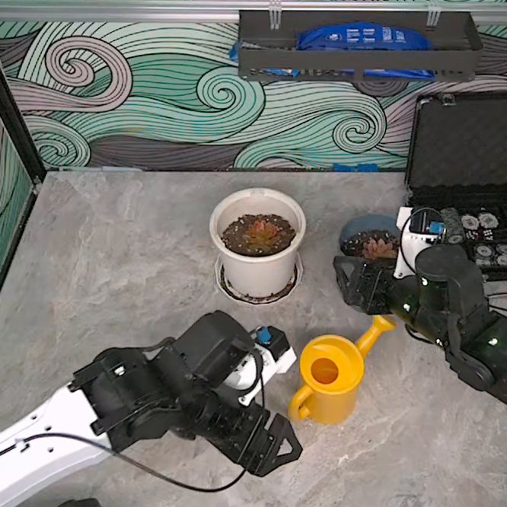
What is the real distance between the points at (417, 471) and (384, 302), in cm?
30.8
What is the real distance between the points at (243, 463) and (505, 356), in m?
0.30
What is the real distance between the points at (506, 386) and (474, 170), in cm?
64.7
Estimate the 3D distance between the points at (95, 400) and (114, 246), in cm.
64.9
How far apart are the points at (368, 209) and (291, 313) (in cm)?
30.0
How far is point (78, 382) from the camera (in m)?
0.49
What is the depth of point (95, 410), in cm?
47.7
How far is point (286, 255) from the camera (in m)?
0.92
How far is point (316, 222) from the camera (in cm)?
114.6
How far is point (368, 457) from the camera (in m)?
0.84
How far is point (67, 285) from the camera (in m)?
1.04
